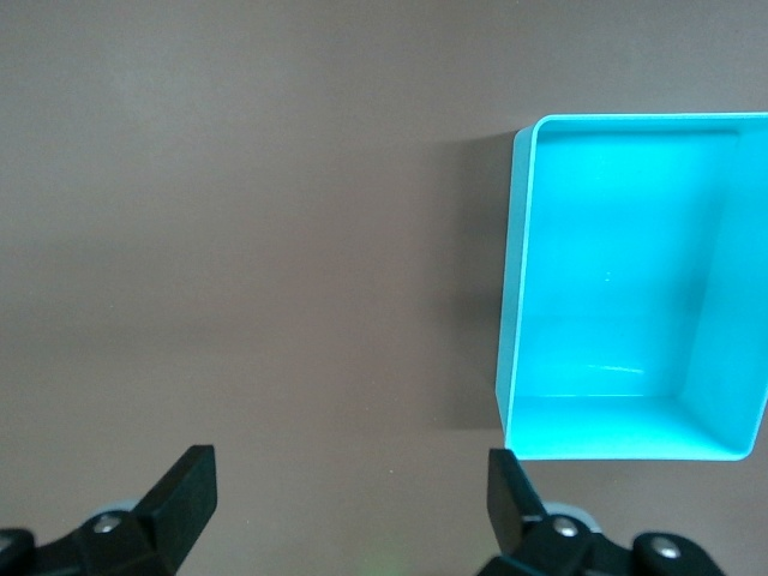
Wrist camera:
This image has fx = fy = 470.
how much further forward from the gripper tips to the bin at <514, 299> Answer: about 25.9 cm
What's the horizontal offset of the bin at <514, 299> from the tool tip in this view? Answer: 12.8 cm to the right
What is the vertical displacement of the bin at <514, 299> from the gripper axis in the gripper's frame? Answer: 2.1 cm up
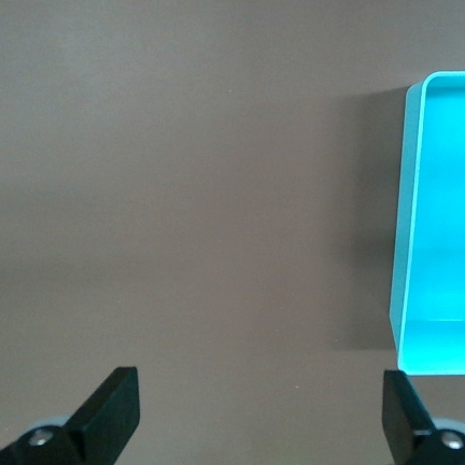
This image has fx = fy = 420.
how much further forward from the gripper tips to the bin at <409, 236> Answer: about 25.4 cm
What's the horizontal offset of the bin at <409, 236> from the tool tip in this view? Answer: 13.0 cm to the right
What is the vertical displacement of the bin at <409, 236> from the gripper axis in the gripper's frame? Answer: 2.2 cm up
